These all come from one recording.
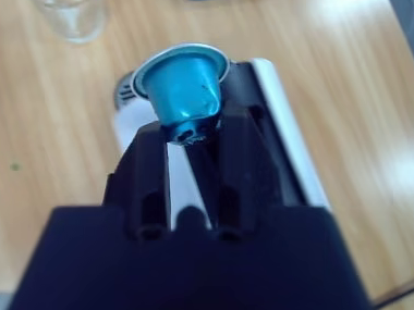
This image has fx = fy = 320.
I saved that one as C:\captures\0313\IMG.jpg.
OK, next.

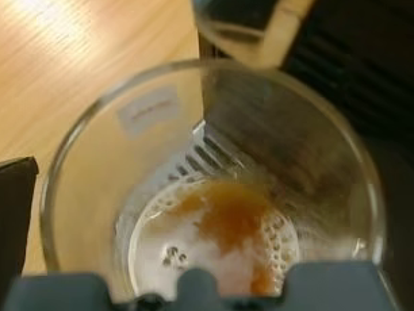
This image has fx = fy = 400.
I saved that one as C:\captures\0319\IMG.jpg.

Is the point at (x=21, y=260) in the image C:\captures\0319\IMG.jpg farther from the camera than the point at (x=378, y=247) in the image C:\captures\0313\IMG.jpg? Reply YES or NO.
NO

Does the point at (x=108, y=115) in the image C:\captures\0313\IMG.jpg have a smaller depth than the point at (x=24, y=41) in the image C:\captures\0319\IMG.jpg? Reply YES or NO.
NO

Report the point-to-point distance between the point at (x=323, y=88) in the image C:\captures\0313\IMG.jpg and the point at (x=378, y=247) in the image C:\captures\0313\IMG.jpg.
Approximately 8.2 inches

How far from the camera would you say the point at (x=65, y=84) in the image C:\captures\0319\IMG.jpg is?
Approximately 9.0 inches

